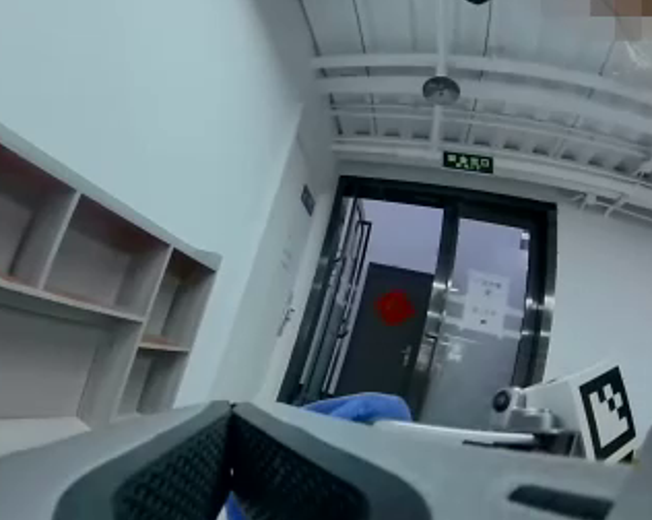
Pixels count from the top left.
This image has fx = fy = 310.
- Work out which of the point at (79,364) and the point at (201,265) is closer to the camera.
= point at (79,364)
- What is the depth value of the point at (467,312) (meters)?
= 2.60
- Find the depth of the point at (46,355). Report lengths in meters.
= 0.52
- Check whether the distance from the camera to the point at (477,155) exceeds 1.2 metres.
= yep
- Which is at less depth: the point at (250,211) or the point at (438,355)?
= point at (250,211)
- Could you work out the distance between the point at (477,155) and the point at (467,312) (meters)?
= 1.24
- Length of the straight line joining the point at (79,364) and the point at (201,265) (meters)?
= 0.47
